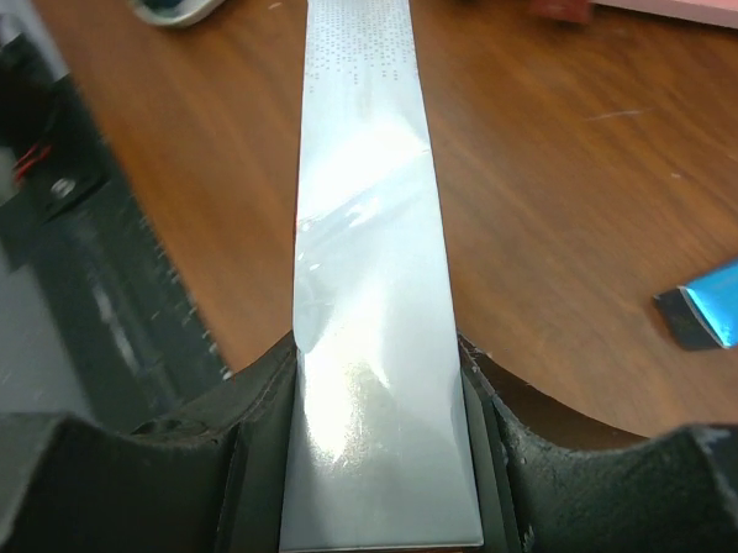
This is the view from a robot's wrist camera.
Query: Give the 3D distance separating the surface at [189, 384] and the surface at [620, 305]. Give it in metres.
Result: 0.309 m.
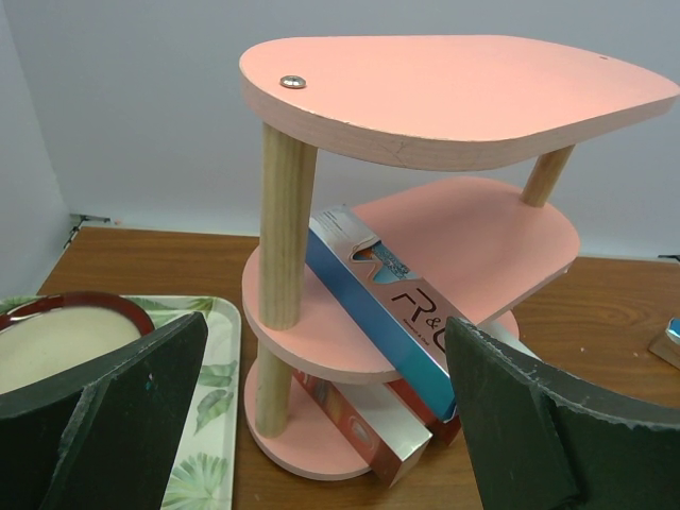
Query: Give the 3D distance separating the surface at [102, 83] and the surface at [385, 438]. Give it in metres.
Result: 0.573 m.
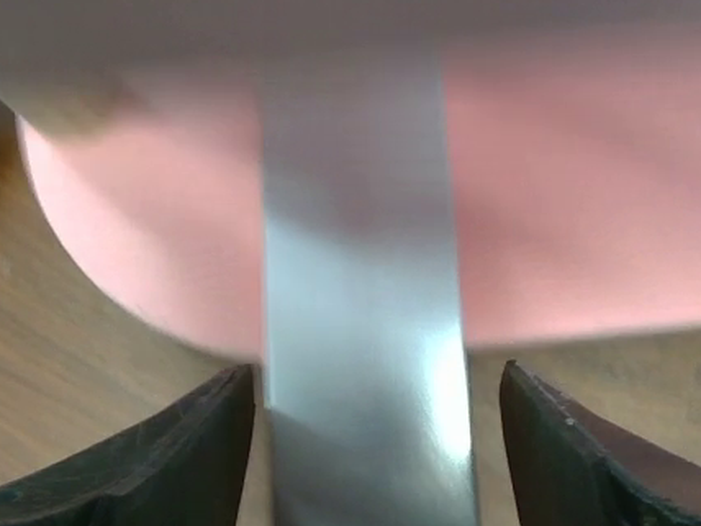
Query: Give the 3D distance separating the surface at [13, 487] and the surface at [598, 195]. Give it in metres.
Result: 0.166 m.
